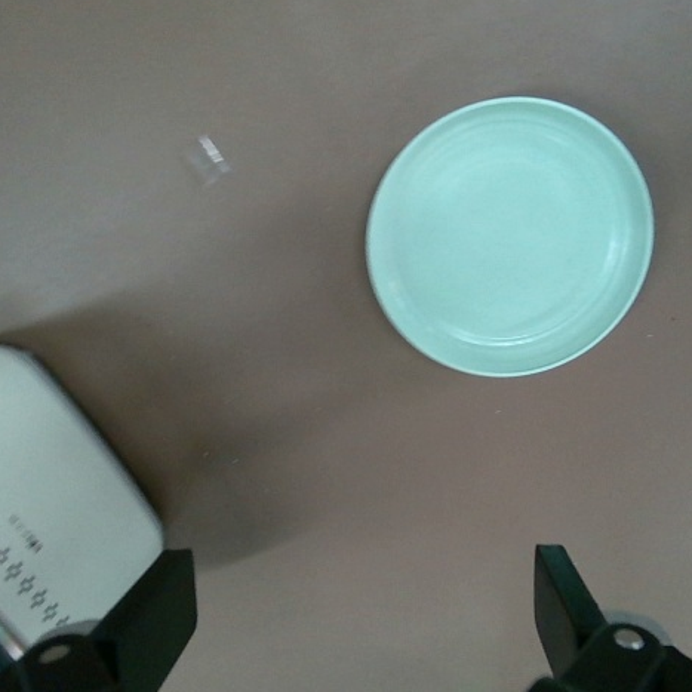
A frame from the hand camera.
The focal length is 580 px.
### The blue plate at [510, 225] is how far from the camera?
41.9 cm

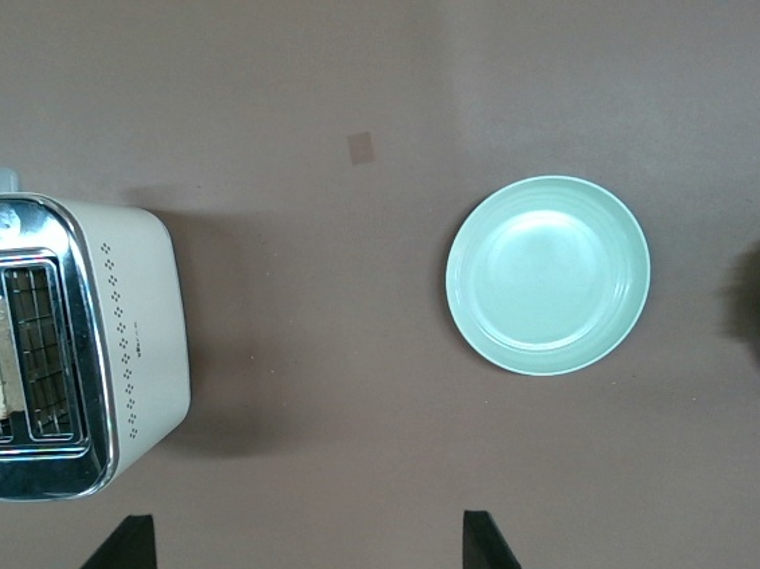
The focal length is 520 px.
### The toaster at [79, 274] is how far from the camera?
39.1 cm

